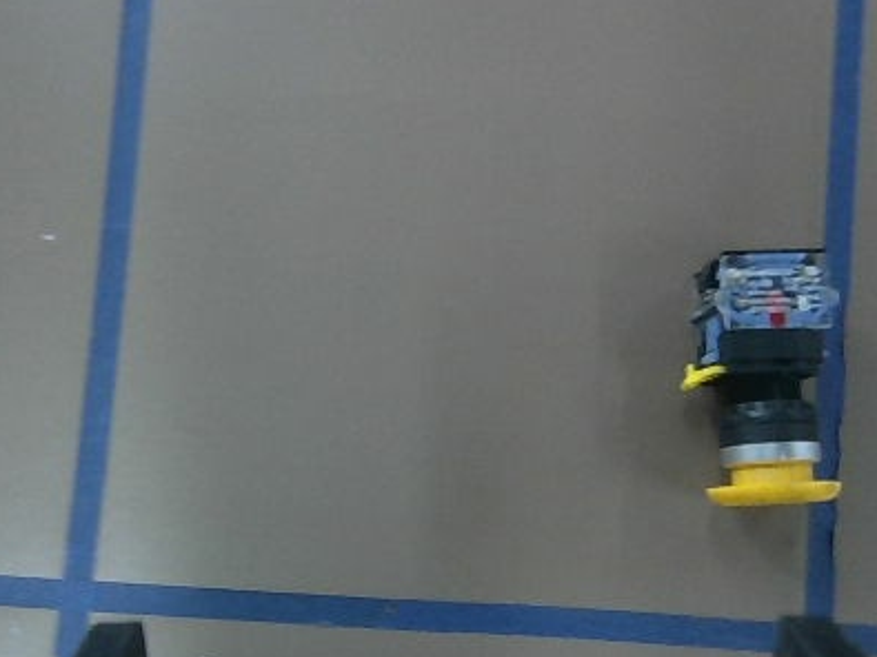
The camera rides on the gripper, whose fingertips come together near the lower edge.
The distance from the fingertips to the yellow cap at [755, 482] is 186 mm.
